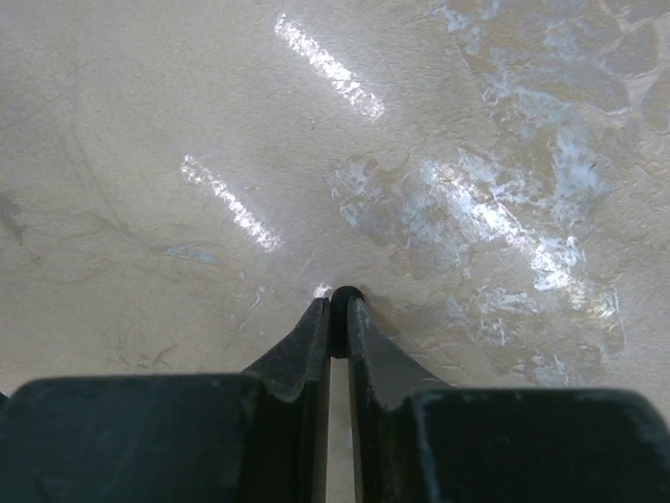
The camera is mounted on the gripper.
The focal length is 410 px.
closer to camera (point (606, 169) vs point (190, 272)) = Point (606, 169).
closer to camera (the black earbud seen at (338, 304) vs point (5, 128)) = The black earbud seen at (338, 304).
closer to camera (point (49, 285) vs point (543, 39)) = Point (543, 39).
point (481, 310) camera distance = 15.4 centimetres.
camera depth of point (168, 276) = 17.4 centimetres.
